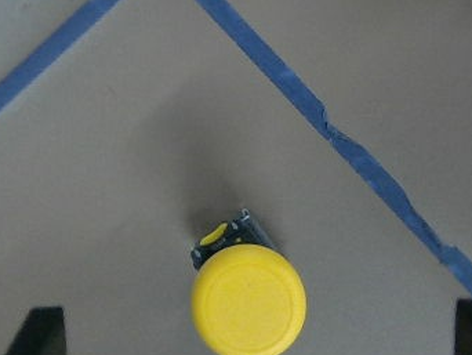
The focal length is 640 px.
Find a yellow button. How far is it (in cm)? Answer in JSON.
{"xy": [247, 305], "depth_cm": 23.8}
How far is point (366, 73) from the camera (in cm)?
29.2
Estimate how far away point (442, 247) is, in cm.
28.8
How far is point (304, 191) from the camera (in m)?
0.291
